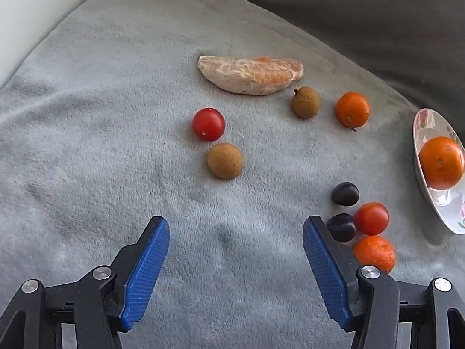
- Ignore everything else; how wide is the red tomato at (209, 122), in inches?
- Around 1 in, I'd say.
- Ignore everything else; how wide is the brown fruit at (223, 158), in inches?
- Around 1 in, I'd say.
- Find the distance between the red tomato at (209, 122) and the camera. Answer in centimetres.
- Roughly 19 cm from the viewpoint.
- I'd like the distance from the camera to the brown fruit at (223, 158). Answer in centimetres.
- Roughly 18 cm.
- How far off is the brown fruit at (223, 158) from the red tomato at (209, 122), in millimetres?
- Best guess: 29 mm.
